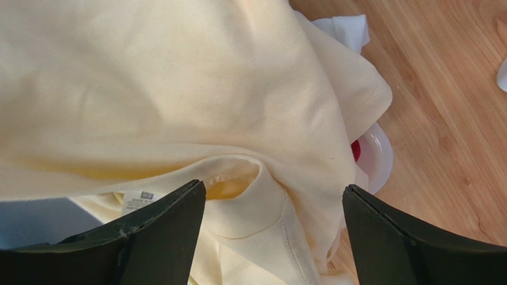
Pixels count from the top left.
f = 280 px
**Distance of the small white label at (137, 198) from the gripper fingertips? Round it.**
About 7 cm.

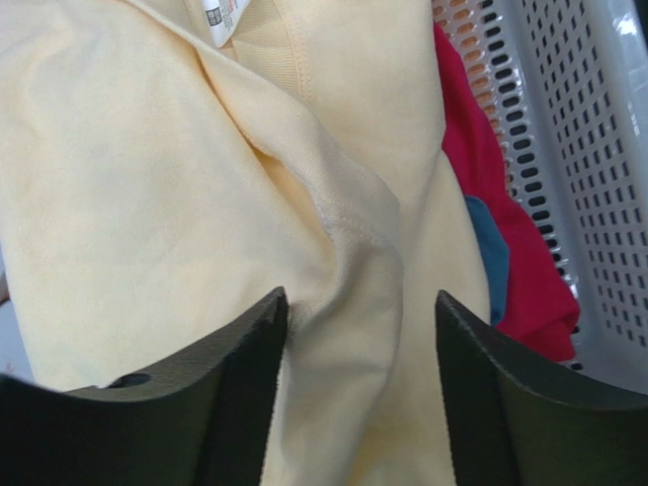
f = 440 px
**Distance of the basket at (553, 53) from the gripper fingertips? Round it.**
About 18 cm.

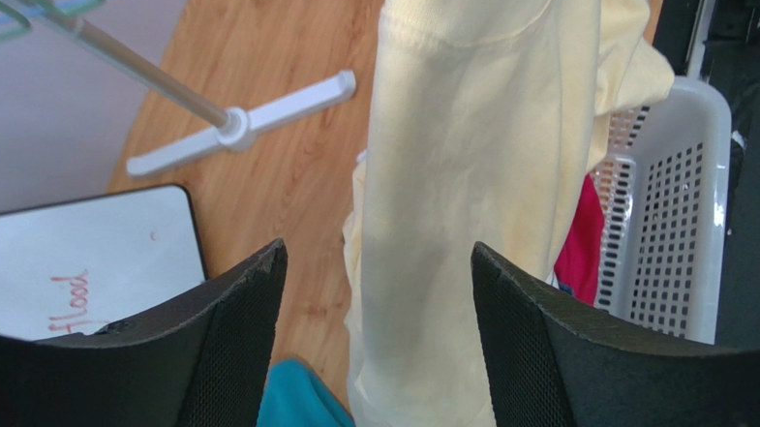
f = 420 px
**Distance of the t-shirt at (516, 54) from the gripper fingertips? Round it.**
About 9 cm.

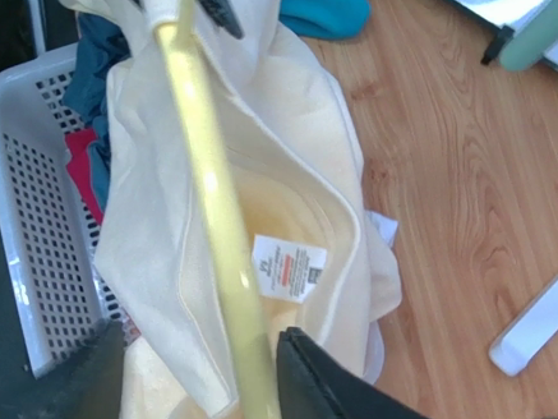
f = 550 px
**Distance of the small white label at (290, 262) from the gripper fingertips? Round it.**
About 7 cm.

